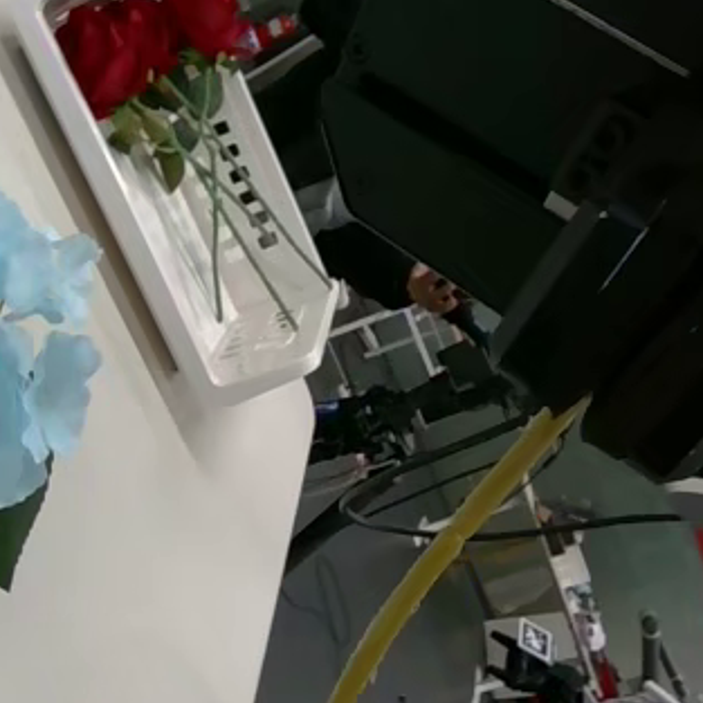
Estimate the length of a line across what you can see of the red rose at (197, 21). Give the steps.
True size ≈ 5.5 cm
Edge pixels: (176, 29), (236, 8)
Size in pixels = √((236 − 176)² + (29 − 8)²) = 64 px
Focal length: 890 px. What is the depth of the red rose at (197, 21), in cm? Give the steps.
Depth = focal length × true size / size in pixels = 890 × 5.5 / 64 = 76.5 cm
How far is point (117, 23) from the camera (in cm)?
69.4
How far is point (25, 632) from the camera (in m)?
0.449
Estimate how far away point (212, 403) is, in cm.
73.1
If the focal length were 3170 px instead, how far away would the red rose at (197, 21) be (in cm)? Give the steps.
Depth = focal length × true size / size in pixels = 3170 × 5.5 / 64 = 272.4 cm
